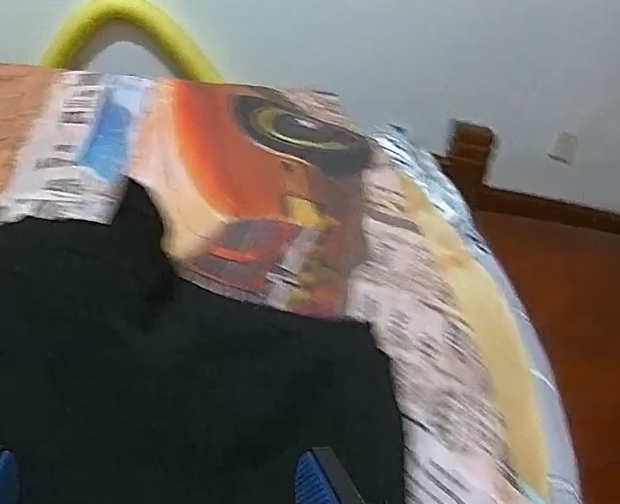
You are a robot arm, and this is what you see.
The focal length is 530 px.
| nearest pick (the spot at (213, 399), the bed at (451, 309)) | spot at (213, 399) |
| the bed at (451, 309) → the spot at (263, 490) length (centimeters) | 18.9 |
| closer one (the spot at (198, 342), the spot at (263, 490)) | spot at (263, 490) |
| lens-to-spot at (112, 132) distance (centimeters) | 50.0 |
